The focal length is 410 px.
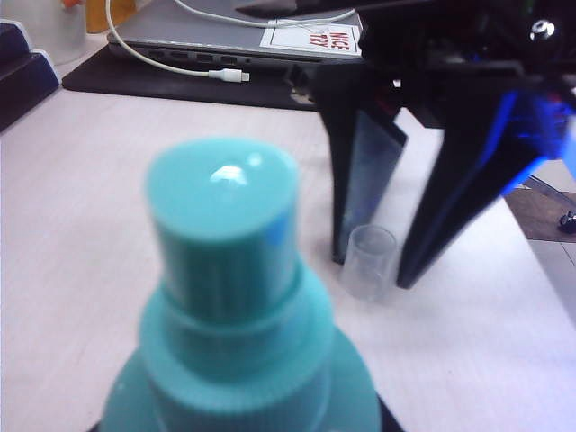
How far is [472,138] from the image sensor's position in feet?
0.45

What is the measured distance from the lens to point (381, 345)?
0.514ft

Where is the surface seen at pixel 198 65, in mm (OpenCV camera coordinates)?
(-81, -127, 343)

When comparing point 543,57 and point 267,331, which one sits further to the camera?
point 543,57

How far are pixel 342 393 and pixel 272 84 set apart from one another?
28.9 cm

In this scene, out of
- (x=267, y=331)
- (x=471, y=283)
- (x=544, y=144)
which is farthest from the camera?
(x=471, y=283)

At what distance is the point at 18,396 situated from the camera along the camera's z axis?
5.30 inches

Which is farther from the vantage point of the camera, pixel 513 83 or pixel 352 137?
pixel 352 137

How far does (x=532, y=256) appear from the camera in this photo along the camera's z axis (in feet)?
0.65

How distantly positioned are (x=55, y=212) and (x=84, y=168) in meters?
0.04

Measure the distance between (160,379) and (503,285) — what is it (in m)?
0.16

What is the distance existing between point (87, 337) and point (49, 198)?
96 millimetres

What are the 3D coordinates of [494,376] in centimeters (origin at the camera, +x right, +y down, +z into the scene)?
(7.2, 5.8, 14.9)

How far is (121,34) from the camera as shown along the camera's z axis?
1.122 ft

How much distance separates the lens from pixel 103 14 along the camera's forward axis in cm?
40.6

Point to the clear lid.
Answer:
[369, 261]

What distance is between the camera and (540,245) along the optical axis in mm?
1322

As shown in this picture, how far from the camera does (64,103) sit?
0.29 m
